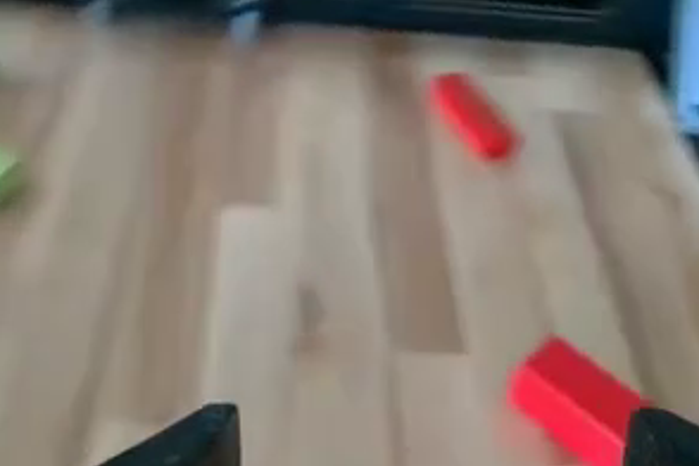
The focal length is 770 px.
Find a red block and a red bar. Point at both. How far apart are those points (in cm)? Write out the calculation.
Red block: at (571, 395), depth ≈ 35.0 cm
Red bar: at (471, 115), depth ≈ 51.0 cm
Difference in the image plane ≈ 17.0 cm
Depth difference = 51.0 - 35.0 = 16.0 cm
Total distance = √(difference in the image plane² + depth difference²) = √(17.0² + 16.0²) = 23.3 cm
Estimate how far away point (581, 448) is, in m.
0.357
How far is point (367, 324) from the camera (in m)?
0.400
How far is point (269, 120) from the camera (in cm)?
50.0
